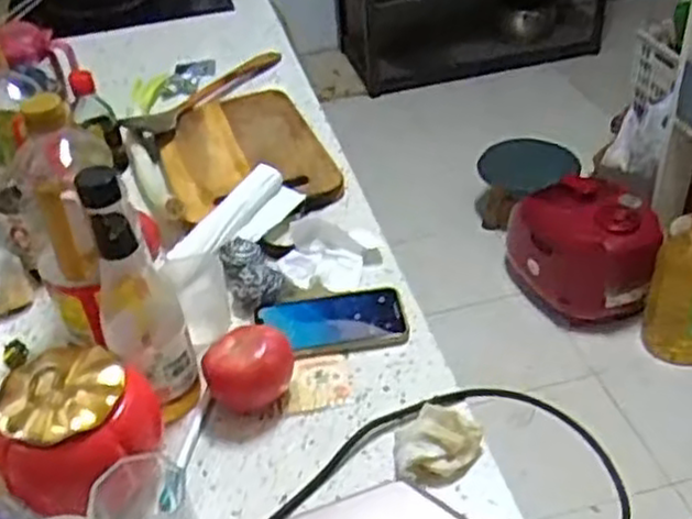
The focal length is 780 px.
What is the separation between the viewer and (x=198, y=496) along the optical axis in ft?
2.07

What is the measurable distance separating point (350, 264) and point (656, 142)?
4.887 feet

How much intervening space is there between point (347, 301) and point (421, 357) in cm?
10.5

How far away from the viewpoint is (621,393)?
5.720 ft

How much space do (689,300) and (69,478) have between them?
5.020 ft

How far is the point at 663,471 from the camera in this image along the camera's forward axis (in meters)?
1.61

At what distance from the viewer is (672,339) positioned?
179.7 centimetres

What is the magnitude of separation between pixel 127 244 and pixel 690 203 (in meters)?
2.17

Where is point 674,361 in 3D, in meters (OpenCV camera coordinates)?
(0.760, 0.235, 1.813)

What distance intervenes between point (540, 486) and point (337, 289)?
86.6 centimetres

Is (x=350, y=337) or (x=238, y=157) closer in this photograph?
(x=350, y=337)

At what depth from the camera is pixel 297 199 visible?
0.92 metres

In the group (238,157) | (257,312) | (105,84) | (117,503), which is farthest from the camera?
(105,84)

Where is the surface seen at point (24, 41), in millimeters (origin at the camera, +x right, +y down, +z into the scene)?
(-431, -293, 1042)

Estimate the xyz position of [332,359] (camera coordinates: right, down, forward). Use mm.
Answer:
(-13, 95, 746)

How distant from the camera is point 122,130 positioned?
1063mm

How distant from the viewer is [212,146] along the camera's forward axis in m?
1.05

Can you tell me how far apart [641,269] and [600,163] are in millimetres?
330

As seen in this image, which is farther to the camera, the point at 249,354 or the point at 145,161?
the point at 145,161

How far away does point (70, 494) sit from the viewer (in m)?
0.57

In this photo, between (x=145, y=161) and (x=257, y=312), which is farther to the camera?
(x=145, y=161)

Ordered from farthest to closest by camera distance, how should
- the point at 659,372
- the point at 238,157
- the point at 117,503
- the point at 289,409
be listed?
1. the point at 659,372
2. the point at 238,157
3. the point at 289,409
4. the point at 117,503

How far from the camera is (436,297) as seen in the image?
2200mm
